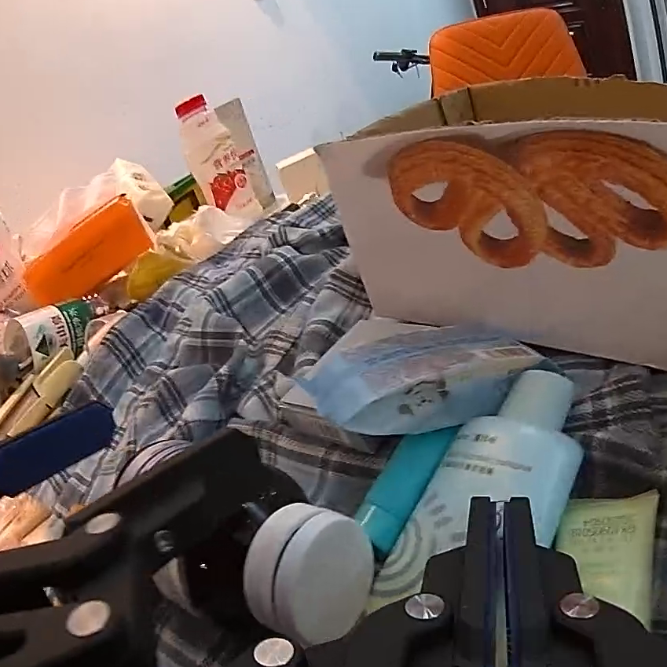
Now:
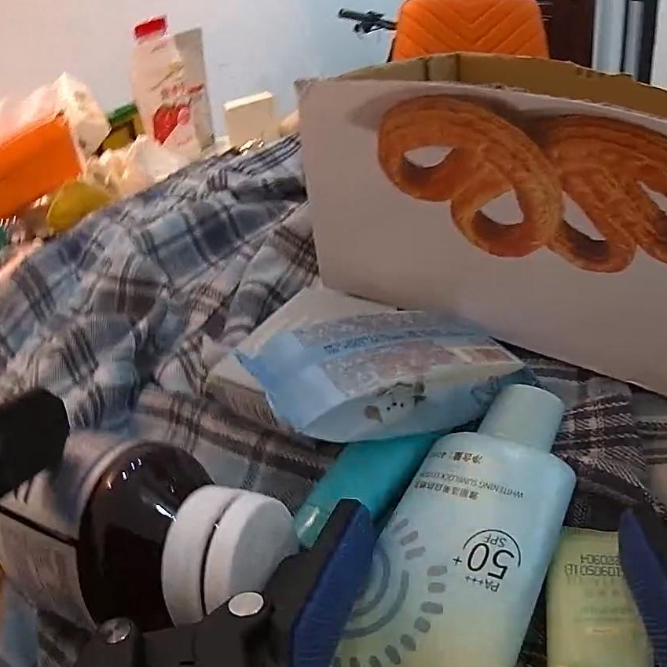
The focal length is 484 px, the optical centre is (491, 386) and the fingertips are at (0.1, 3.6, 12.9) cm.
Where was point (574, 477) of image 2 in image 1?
[581, 450]
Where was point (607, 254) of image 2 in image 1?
[593, 250]
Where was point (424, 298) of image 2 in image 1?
[457, 314]
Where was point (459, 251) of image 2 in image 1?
[476, 269]
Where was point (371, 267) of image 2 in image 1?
[411, 294]
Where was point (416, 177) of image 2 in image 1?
[427, 212]
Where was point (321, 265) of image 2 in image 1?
[371, 298]
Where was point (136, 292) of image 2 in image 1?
[217, 344]
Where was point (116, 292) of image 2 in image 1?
[199, 346]
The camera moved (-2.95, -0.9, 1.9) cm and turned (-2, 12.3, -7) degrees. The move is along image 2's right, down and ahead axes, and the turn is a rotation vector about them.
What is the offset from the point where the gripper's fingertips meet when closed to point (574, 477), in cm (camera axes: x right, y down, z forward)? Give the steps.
Same point in image 1: (581, 450)
Lens distortion: small
Without the rotation = (581, 450) rotated by (2, -12.3, 7) degrees = (469, 436)
Parallax in x = 469 - 574 = -105 px
Pixels from centre = 469 - 491 = -22 px
Depth = (focal length * move right - pixels from centre * move ahead) / parallax = (484 * (-2.95) - (-22) * 1.9) / (-105) = (-1427.8 - (-41.8)) / (-105) = -1386 / (-105) = 13.2 cm
Right of the camera = (x - centre x) * depth / focal length = (574 - 491) * 13.2 / 484 = 2.3 cm
Down from the camera = (y - centre y) * depth / focal length = (477 - 386) * 13.2 / 484 = 2.5 cm
Offset = (right, down, depth) - fingertips = (2.3, 2.5, 13.2) - (0.1, 3.6, 12.9) = (2.2, -1.1, 0.3) cm
Would the fingertips close on that exact spot? maybe
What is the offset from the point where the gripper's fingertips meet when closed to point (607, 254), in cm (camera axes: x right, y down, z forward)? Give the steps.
Same point in image 1: (593, 250)
Lens distortion: small
Without the rotation = (593, 250) rotated by (2, -12.3, 7) degrees = (505, 242)
Parallax in x = 505 - 607 = -102 px
Pixels from centre = 505 - 491 = 14 px
Depth = (focal length * move right - pixels from centre * move ahead) / parallax = (484 * (-2.95) - 14 * 1.9) / (-102) = (-1427.8 - 26.6) / (-102) = -1454.4 / (-102) = 14.3 cm
Right of the camera: about 3.6 cm
Down from the camera: about -4.1 cm
Offset = (right, down, depth) - fingertips = (3.6, -4.1, 14.3) - (0.1, 3.6, 12.9) = (3.5, -7.7, 1.4) cm
Would the fingertips close on that exact spot? no
